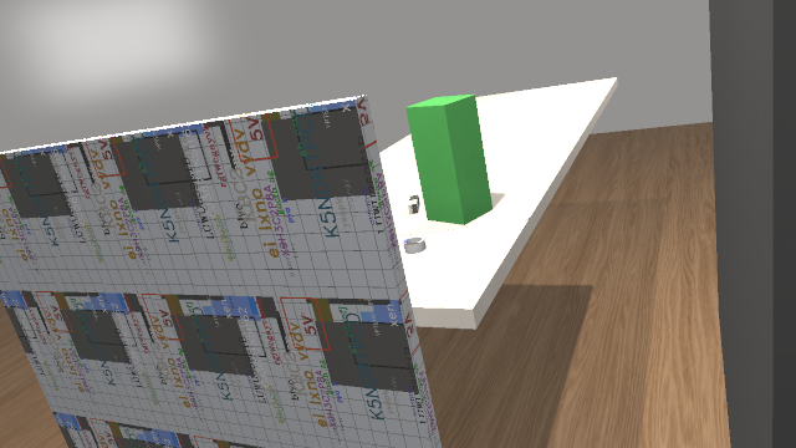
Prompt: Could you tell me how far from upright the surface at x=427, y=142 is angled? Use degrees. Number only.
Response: 0

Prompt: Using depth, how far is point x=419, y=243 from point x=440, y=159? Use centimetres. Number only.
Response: 14.6

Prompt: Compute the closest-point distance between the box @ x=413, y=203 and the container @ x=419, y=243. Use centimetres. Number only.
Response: 15.7

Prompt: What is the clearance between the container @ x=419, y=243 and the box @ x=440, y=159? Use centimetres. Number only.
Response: 8.8

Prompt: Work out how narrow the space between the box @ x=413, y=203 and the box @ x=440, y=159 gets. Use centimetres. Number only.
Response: 4.4

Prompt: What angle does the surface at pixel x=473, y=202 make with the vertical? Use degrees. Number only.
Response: 0

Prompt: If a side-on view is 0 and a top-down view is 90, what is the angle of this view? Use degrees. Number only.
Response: 18

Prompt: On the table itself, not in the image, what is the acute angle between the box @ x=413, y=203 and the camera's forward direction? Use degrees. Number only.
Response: 9

